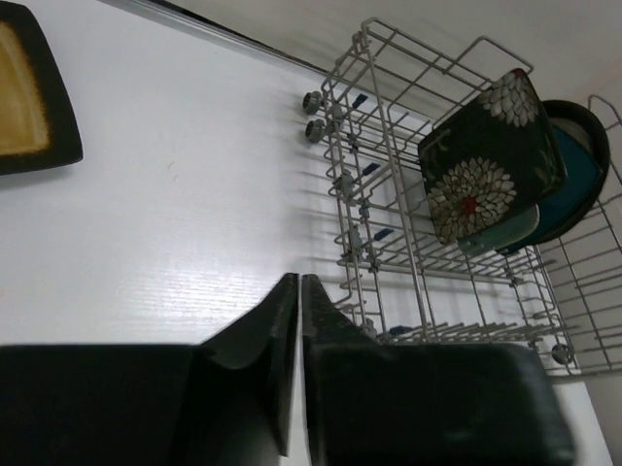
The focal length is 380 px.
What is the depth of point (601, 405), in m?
0.71
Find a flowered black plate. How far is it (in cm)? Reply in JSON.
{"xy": [486, 155], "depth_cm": 51.9}
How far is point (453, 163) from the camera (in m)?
0.57
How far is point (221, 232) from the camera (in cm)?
43.1
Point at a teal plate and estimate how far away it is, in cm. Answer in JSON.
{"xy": [573, 189], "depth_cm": 50.1}
